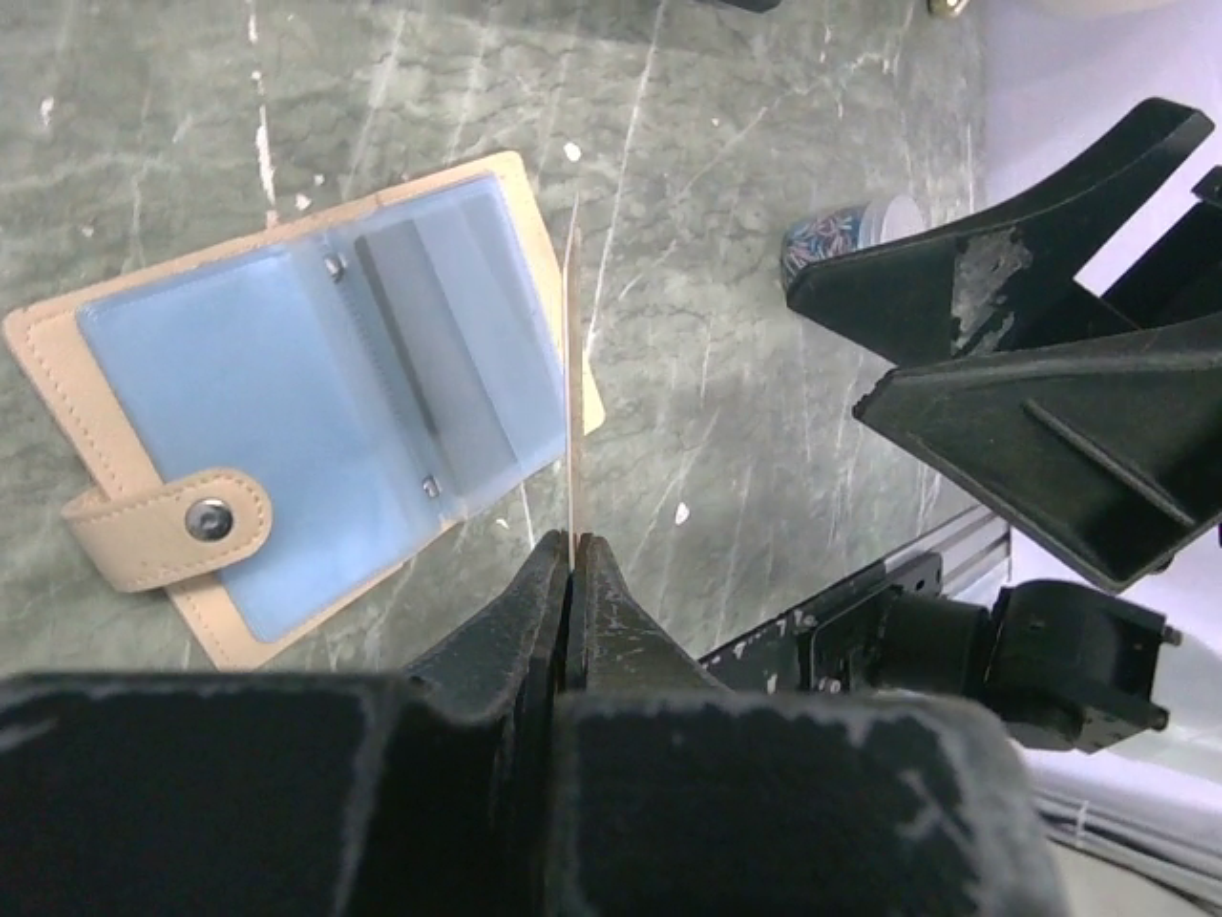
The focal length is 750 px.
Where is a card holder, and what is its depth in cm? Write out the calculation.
Pixel: (358, 362)
Edge pixels: (105, 498), (557, 350)
Apparent size = √((557 − 105)² + (498 − 350)²) = 476 px
Real size ≈ 14.9 cm
Distance from the camera = focal length × real size / apparent size = 750 × 14.9 / 476 = 23.5 cm
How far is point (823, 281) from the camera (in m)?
0.220
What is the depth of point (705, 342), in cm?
34.7
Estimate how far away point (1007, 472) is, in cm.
17.5
